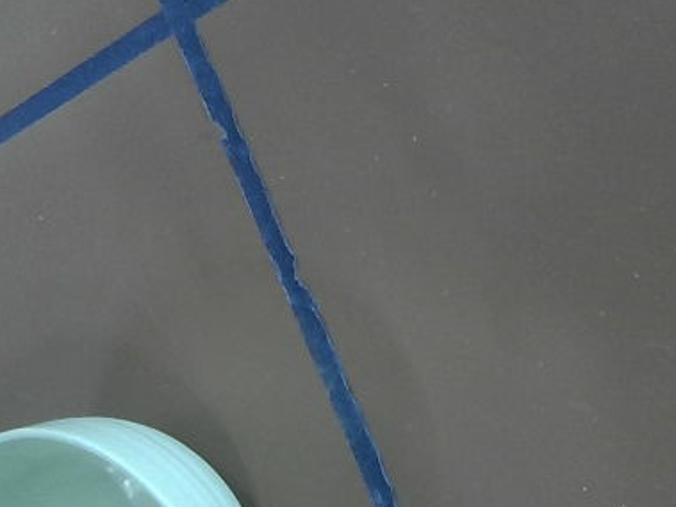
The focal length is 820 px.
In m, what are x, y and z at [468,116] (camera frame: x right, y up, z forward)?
(0.041, 0.043, 0.257)

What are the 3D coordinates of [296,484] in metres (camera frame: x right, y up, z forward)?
(-0.015, -0.085, 0.312)

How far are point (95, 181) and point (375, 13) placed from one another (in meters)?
0.133

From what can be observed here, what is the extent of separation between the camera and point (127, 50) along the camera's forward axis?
306 millimetres

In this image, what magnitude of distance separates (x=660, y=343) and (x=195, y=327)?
0.544 ft

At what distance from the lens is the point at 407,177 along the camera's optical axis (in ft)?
0.885

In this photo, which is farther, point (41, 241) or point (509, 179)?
point (41, 241)

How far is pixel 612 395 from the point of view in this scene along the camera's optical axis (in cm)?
25.7

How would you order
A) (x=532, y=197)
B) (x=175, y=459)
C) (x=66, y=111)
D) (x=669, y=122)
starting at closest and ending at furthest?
(x=669, y=122)
(x=532, y=197)
(x=175, y=459)
(x=66, y=111)

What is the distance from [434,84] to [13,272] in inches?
7.94

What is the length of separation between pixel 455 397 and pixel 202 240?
0.355 feet

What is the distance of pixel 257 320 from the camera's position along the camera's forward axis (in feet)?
1.002

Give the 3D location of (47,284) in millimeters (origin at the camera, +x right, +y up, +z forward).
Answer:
(-121, -13, 346)

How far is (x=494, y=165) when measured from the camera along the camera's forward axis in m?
0.257

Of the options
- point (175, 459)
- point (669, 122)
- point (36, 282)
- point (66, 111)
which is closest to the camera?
point (669, 122)

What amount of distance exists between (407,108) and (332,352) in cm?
9.1

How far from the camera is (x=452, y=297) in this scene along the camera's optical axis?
0.272 metres

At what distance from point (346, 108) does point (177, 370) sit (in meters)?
0.125

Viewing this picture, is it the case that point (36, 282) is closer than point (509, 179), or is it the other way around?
point (509, 179)

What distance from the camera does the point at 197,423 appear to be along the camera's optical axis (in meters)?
0.326

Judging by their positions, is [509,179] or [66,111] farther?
[66,111]

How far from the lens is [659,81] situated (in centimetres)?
23.2

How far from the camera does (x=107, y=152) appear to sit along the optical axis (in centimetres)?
31.9
